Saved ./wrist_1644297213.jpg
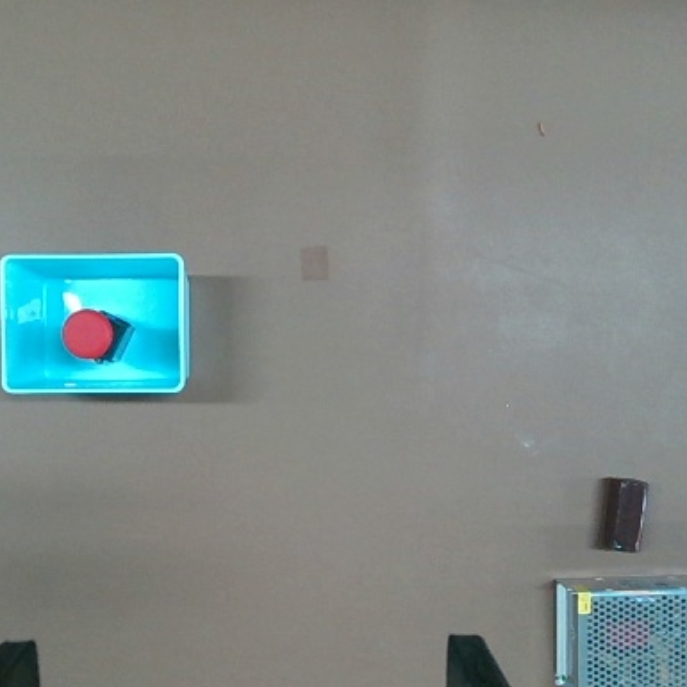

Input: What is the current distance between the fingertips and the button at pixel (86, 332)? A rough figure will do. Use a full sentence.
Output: Right now, the button at pixel (86, 332) is 41 centimetres from the gripper tips.
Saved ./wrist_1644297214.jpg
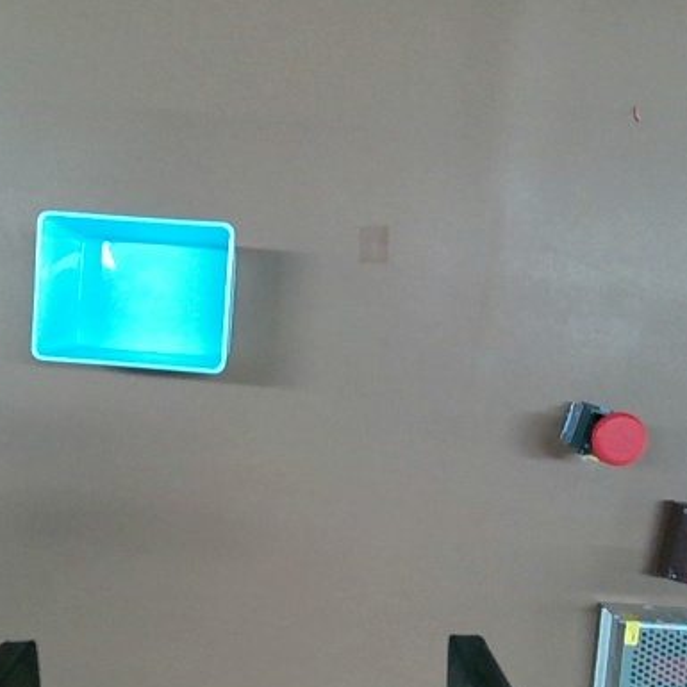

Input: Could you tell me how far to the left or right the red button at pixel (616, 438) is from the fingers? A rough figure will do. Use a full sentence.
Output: Centering the tool tip on the red button at pixel (616, 438) calls for a sideways translation of 24 centimetres right.
